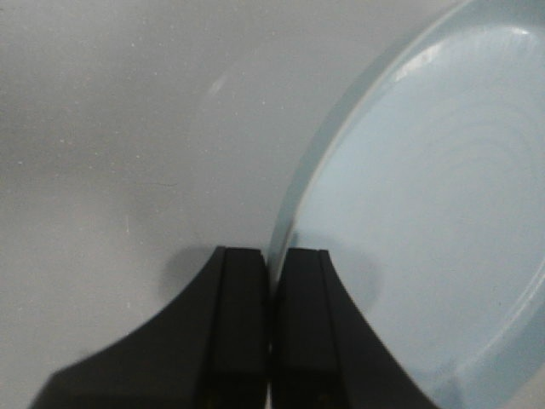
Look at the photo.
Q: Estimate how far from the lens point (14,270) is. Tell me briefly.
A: About 165 millimetres from the camera.
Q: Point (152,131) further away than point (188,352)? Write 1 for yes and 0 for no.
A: 1
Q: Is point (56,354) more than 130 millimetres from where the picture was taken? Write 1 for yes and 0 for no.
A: 1
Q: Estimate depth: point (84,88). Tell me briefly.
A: Approximately 159 millimetres.
